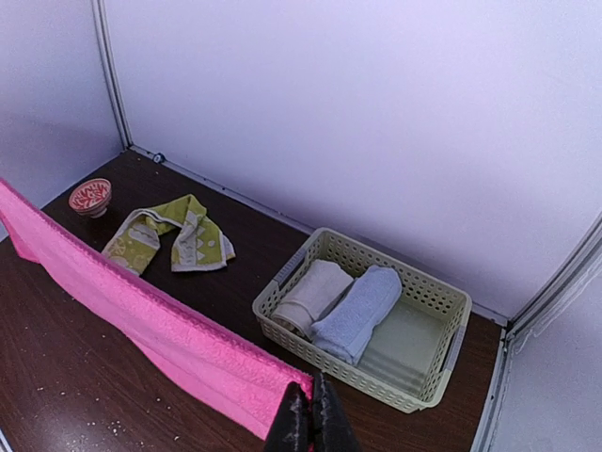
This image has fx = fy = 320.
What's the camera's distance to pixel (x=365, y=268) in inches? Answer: I'd say 22.0 inches.
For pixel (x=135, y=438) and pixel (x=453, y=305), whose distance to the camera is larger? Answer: Pixel (x=453, y=305) is more distant.
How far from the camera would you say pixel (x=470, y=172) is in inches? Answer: I'd say 17.2 inches.
